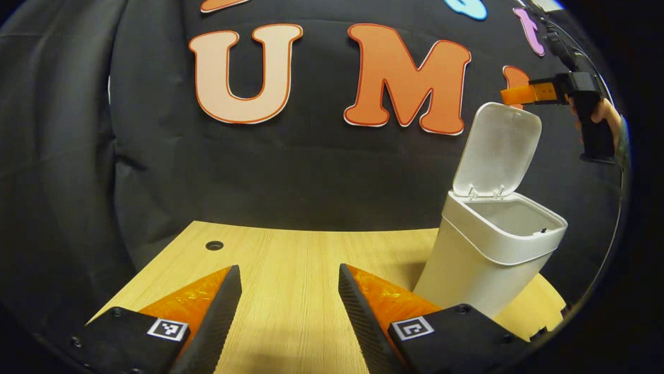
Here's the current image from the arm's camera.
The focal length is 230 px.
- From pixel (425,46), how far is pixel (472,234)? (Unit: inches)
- Looks like 21.0 in.
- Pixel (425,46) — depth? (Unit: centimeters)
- Pixel (425,46) sits about 46.8 cm away.
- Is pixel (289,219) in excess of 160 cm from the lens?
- No
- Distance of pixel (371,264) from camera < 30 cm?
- No
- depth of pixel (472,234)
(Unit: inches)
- Around 11.3 in.
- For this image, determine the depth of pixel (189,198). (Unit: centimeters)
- Somewhere near 60.6 cm.
